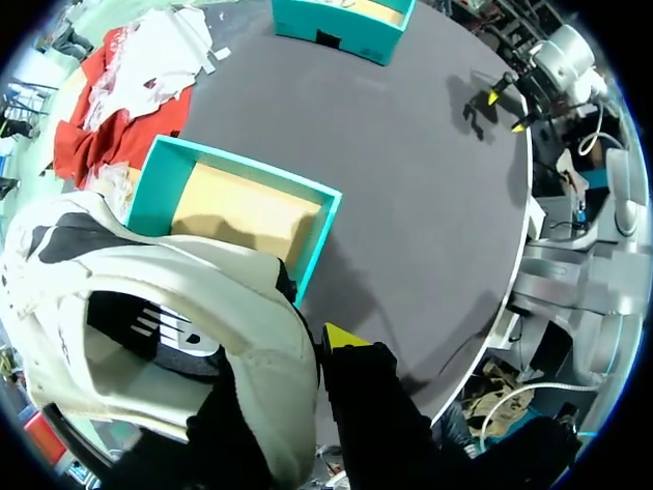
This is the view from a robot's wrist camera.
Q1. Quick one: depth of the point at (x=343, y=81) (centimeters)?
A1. The camera is 39.1 centimeters from the point at (x=343, y=81).

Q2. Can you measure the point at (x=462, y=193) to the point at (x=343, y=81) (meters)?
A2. ~0.382 meters

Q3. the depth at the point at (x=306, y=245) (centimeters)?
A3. The depth is 37.3 centimeters.

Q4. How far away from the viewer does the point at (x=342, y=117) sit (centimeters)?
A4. About 39.9 centimeters from the camera.

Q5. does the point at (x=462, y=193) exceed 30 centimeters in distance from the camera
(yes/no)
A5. Yes.

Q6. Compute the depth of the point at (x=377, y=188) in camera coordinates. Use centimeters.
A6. It's roughly 42.1 centimeters from the lens.

